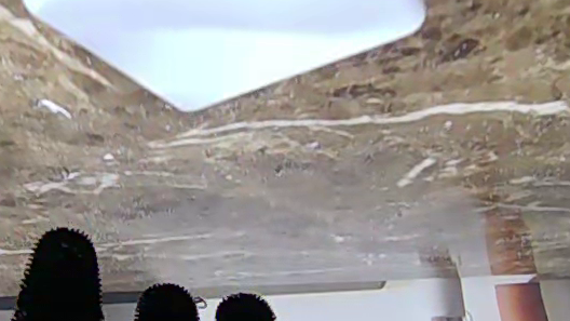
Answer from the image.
[request] Estimate depth: the spot at pixel column 493, row 16.
1: 18.7 centimetres
2: 13.3 centimetres
3: 26.4 centimetres
4: 9.4 centimetres
[reply] 1: 18.7 centimetres
[request] Between the spot at pixel column 8, row 83 and the spot at pixel column 493, row 16, what's the distance?
1: 14.3 centimetres
2: 98.1 centimetres
3: 27.2 centimetres
4: 51.6 centimetres
[reply] 1: 14.3 centimetres
[request] What's the camera's distance to the spot at pixel column 59, row 157?
1: 45.1 centimetres
2: 23.0 centimetres
[reply] 2: 23.0 centimetres
